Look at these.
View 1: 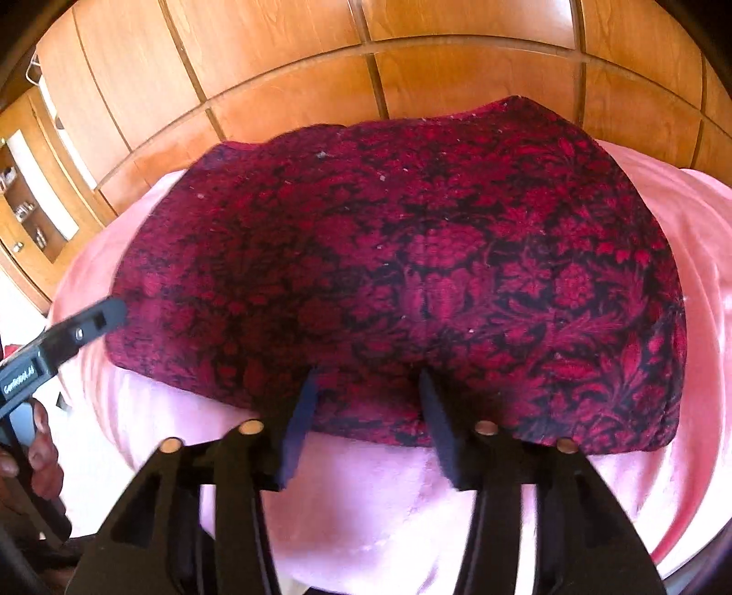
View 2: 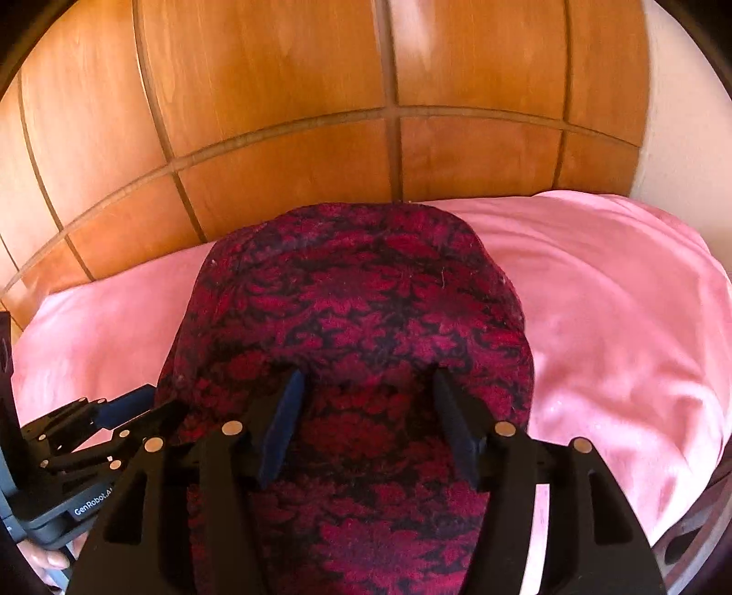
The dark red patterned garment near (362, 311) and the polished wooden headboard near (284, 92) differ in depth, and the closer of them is the dark red patterned garment.
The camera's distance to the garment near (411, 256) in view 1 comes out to 126mm.
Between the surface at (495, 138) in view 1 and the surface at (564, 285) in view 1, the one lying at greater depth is the surface at (495, 138) in view 1.
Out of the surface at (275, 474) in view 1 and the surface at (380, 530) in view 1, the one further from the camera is the surface at (380, 530) in view 1.
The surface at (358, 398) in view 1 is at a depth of 115mm.
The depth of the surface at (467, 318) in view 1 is 111mm.
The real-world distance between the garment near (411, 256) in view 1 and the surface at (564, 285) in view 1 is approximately 71mm.
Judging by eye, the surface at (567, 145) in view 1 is 120mm from the camera.
